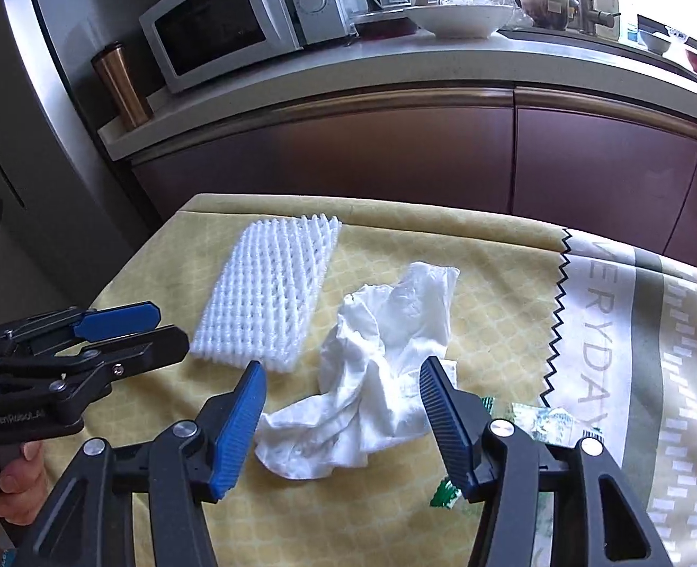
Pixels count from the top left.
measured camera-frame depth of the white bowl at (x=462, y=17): 34.7 centimetres
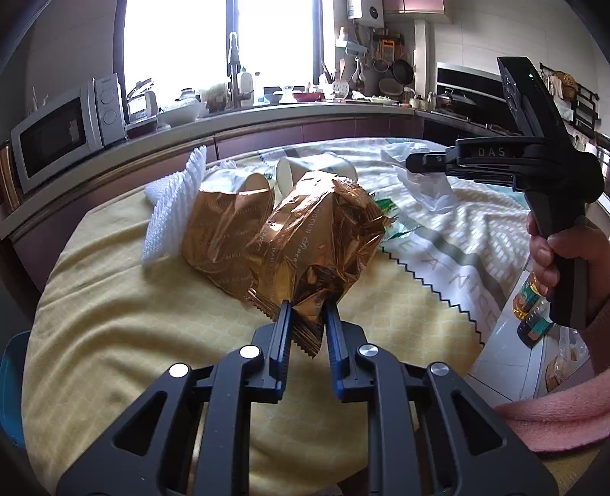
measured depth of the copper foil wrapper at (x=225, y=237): 18.4 centimetres
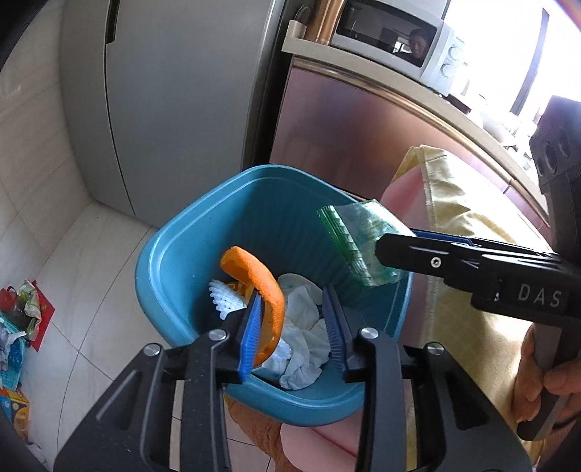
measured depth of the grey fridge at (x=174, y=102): 42.8 centimetres
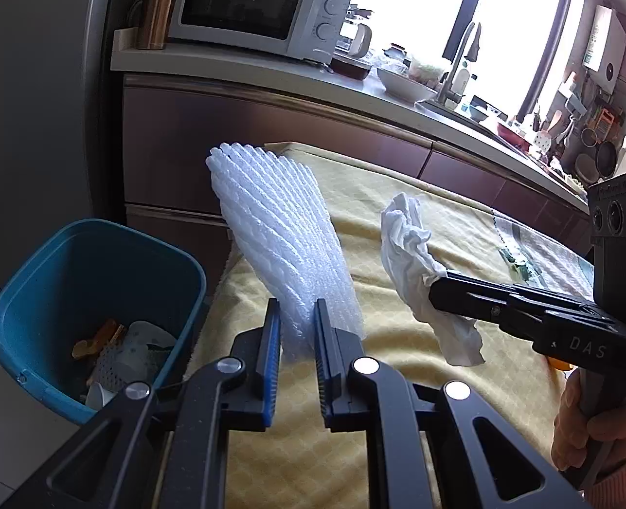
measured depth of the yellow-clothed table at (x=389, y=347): 21.4 centimetres
